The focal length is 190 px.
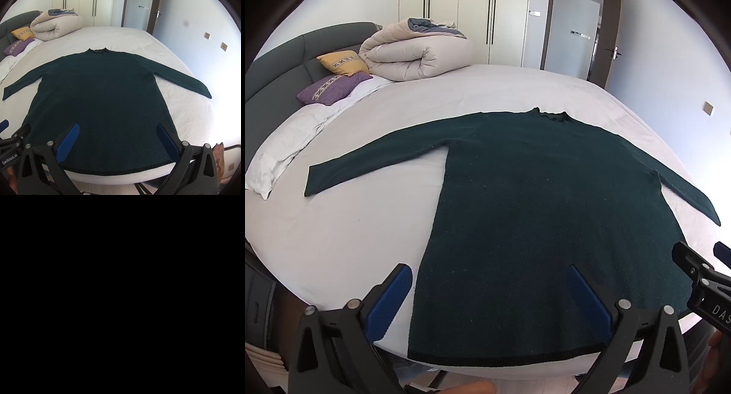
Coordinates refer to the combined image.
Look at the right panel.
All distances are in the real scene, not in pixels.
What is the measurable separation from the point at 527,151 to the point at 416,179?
0.215 meters

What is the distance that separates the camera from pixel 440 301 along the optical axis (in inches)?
6.97

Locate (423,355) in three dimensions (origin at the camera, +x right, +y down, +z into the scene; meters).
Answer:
(-0.065, 0.145, 0.138)

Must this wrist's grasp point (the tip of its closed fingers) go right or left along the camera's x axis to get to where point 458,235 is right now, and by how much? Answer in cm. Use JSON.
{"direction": "left", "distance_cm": 3.6}

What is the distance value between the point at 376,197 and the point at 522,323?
30.7cm

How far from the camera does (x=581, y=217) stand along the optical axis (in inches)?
9.99

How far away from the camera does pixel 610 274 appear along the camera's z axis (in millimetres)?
197

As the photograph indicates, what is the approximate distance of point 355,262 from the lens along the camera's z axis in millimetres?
223

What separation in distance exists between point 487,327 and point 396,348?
10.8 cm

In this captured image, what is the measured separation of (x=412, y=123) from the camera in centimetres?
44.4

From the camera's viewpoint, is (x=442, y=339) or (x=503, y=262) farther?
(x=503, y=262)

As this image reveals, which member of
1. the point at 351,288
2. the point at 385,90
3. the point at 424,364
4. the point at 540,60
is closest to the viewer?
the point at 424,364

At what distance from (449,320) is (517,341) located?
0.240 ft

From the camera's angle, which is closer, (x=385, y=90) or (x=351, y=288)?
(x=351, y=288)

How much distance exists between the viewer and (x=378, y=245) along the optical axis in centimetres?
24.2

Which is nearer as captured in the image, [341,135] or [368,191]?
[368,191]

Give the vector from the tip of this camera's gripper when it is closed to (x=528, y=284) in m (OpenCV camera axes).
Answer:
(0.046, 0.048, 0.064)

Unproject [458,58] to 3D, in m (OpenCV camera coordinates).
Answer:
(-0.201, -1.043, 0.950)

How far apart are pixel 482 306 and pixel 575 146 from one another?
1.232ft

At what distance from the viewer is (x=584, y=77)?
2806 mm

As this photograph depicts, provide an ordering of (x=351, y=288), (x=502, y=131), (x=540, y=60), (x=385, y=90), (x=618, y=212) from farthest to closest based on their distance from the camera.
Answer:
(x=540, y=60) → (x=385, y=90) → (x=502, y=131) → (x=618, y=212) → (x=351, y=288)

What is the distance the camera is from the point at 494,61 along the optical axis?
2.038 metres

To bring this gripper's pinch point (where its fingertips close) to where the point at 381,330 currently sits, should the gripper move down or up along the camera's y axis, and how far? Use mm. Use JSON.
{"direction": "down", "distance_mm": 21}

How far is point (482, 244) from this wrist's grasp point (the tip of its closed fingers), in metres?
0.094

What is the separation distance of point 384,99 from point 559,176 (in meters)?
0.806

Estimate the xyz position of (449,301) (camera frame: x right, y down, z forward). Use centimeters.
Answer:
(-4.0, 9.5, 17.8)

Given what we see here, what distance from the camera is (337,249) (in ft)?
0.763
